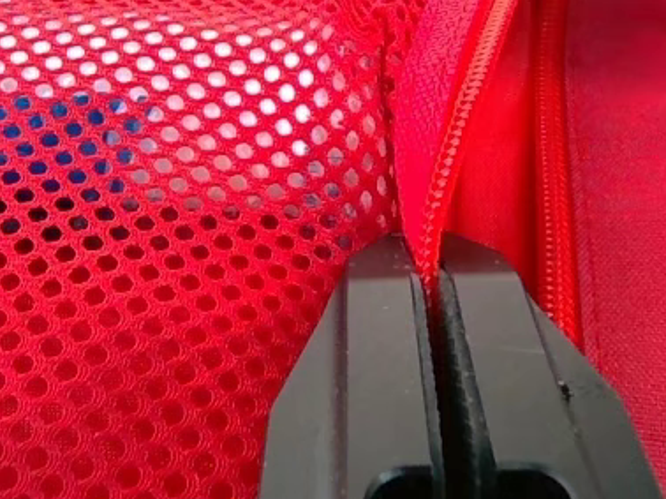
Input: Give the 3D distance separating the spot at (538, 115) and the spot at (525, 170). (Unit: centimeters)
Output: 1.2 centimeters
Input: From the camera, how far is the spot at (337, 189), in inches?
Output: 4.1 inches
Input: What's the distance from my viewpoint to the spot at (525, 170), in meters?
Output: 0.110 meters
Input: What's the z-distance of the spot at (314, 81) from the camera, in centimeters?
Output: 10.9 centimeters
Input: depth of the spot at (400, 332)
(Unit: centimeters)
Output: 6.8 centimeters
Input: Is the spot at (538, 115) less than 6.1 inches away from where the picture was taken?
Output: yes
